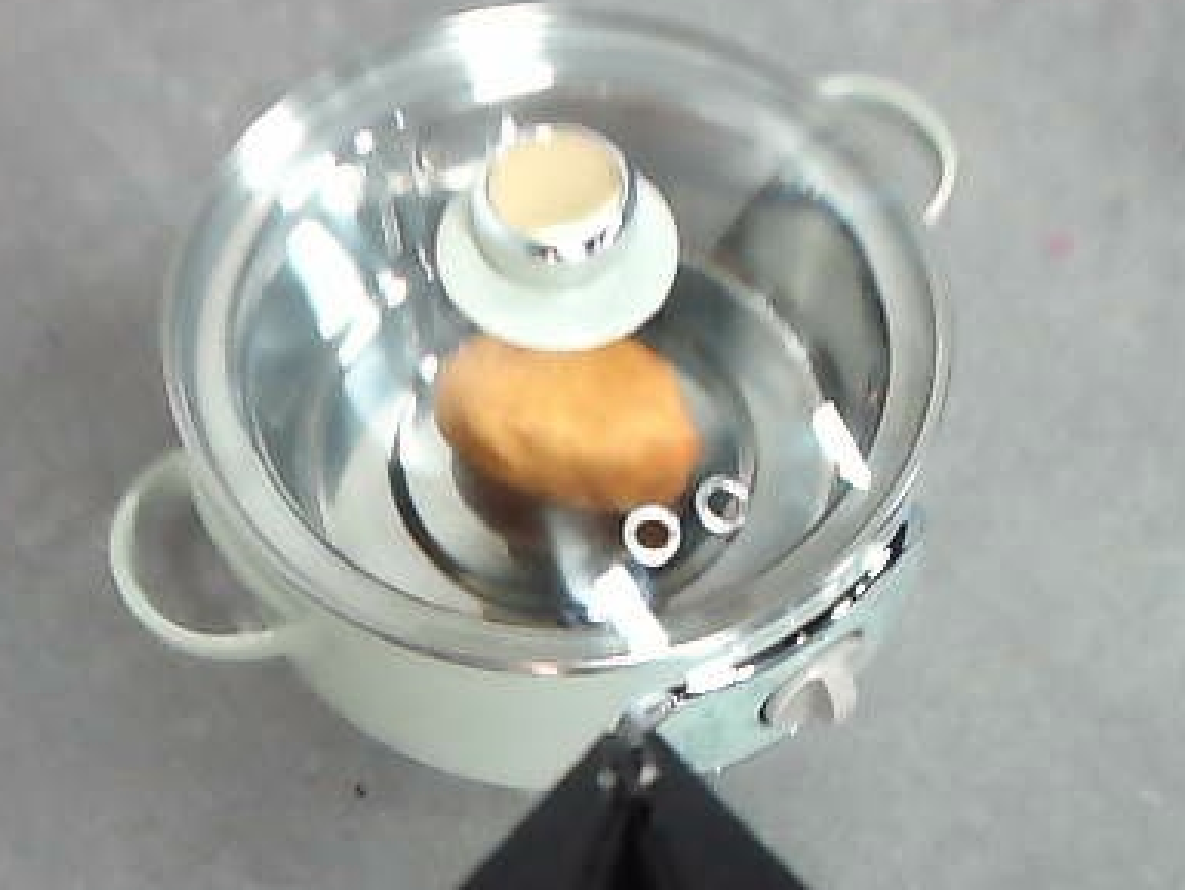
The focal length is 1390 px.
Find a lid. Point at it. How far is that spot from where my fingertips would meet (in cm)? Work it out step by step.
Where the fingertips would meet: at (628, 780), depth ≈ 13.3 cm
Lid: at (555, 340), depth ≈ 39.3 cm
Forward = object depth − fingertip depth = 39.3 − 13.3 = 26.0 cm
Right of the fingertips ≈ -2.1 cm
Down from the fingertips ≈ -7.1 cm
Straight-line distance = √(forward² + right² + down²) = √(26.0² + (-2.1)² + (-7.1)²) = 27.0 cm
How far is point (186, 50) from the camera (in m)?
0.66
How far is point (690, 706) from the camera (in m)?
0.40
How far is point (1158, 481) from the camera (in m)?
0.57
